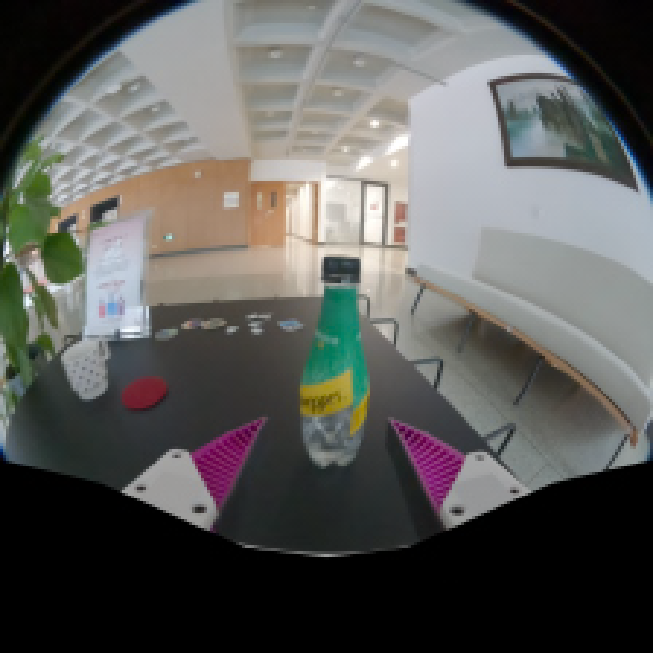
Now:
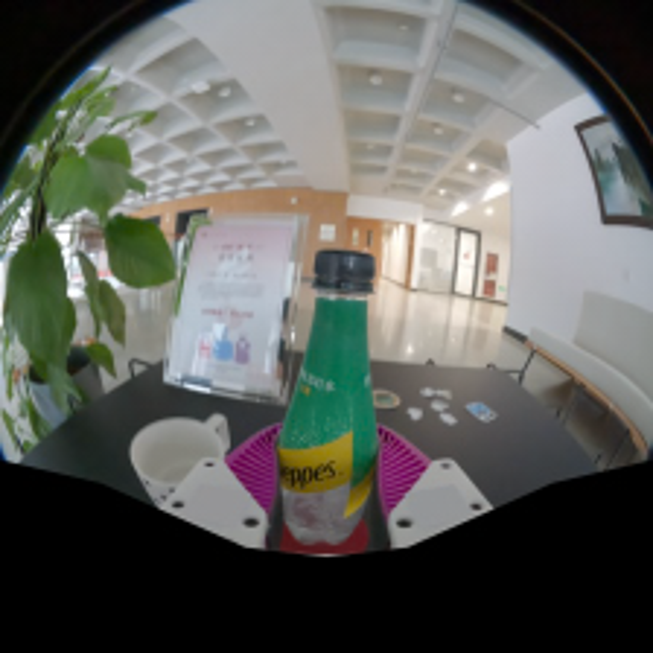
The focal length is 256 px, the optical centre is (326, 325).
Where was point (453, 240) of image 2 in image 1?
[359, 193]
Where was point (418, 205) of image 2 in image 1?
[321, 163]
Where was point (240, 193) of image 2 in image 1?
[147, 176]
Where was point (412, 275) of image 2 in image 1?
[319, 230]
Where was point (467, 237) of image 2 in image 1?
[374, 189]
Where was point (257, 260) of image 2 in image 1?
[125, 245]
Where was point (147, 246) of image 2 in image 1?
[65, 251]
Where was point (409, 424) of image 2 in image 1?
[224, 336]
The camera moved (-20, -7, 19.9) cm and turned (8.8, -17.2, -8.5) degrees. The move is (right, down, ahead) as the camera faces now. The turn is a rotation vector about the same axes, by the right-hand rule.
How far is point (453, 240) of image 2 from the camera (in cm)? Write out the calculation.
Match in image 1: (359, 193)
Lens distortion: too large to triangulate
Depth ≈ 609.7 cm
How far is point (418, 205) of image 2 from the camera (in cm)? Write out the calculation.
Match in image 1: (321, 163)
Lens distortion: too large to triangulate
Depth ≈ 629.3 cm
